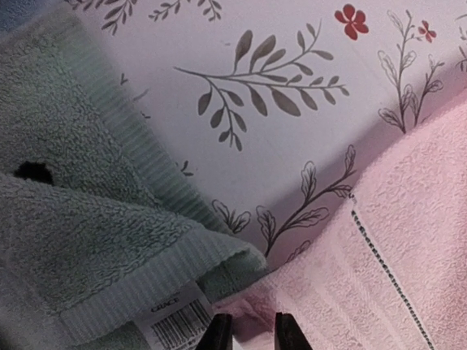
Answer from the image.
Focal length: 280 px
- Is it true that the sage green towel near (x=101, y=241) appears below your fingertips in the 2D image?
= no
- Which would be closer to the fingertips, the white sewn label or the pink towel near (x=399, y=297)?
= white sewn label
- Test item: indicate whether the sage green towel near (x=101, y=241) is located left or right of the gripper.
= left
